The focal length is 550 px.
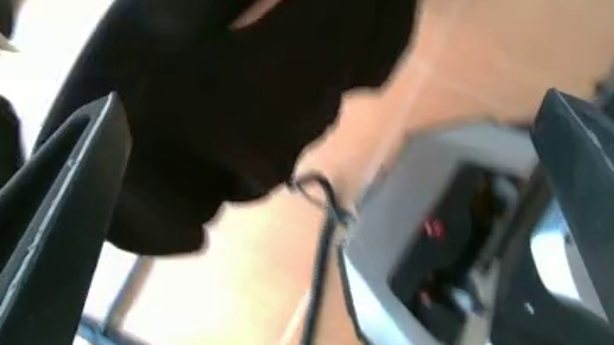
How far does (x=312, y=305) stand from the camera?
124.2 centimetres

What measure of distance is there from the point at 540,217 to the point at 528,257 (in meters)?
0.035

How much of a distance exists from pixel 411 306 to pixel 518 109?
57.5 centimetres

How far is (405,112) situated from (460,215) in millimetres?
368

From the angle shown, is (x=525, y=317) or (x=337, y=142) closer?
(x=525, y=317)

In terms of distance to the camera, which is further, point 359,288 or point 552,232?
point 359,288

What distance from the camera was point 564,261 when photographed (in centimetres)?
43.9

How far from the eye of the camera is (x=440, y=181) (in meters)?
1.001

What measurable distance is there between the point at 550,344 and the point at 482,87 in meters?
0.934

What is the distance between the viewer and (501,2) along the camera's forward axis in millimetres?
1315

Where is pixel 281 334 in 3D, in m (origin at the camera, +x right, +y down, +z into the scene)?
(-0.058, 0.354, 1.234)

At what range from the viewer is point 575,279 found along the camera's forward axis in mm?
434

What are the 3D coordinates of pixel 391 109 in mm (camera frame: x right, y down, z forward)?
(196, -151, 1283)

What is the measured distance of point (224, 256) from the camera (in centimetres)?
126.3

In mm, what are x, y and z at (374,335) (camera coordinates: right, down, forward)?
(118, 286, 989)

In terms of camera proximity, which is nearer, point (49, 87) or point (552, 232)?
point (552, 232)

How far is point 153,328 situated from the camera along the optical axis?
4.070ft

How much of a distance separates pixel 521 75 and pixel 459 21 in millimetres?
196

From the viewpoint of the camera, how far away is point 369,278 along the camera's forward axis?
3.226 ft

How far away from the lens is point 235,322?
1.241m

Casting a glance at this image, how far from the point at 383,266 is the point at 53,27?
1033 millimetres
